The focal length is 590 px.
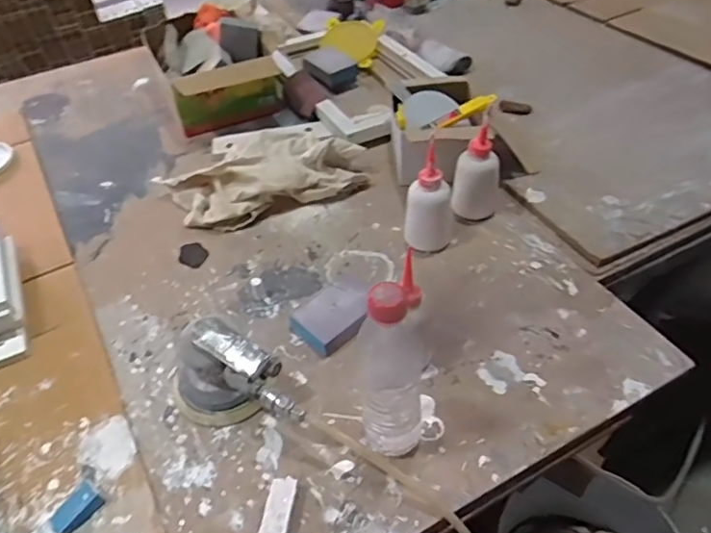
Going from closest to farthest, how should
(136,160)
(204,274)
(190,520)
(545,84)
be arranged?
(190,520) < (204,274) < (136,160) < (545,84)

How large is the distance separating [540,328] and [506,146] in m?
0.318

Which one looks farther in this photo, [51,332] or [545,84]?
[545,84]

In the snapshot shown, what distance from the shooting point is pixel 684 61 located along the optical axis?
116.6 cm

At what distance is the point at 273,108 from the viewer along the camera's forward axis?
1115mm

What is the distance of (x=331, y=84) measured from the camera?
1.141 metres

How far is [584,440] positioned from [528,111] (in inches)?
26.06

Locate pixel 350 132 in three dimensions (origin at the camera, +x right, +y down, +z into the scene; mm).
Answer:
(-8, -228, 997)

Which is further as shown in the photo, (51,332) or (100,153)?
(100,153)

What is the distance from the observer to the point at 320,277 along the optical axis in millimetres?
786

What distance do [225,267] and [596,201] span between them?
1.828ft

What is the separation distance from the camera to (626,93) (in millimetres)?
1116

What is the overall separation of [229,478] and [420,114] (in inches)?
25.55

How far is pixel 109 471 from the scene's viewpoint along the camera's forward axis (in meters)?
0.600

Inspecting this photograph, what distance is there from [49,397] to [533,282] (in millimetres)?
609

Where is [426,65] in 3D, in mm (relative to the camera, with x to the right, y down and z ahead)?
(138, -388, 1138)

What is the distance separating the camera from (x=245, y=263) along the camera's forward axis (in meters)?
0.822

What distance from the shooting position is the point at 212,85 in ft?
3.265

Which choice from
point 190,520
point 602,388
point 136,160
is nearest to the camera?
point 190,520

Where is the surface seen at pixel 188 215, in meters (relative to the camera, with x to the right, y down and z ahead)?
(-0.253, -0.078, 0.882)

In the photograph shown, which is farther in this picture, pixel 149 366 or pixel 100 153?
pixel 100 153

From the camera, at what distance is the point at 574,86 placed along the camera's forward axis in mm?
1384

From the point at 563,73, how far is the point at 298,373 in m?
1.056
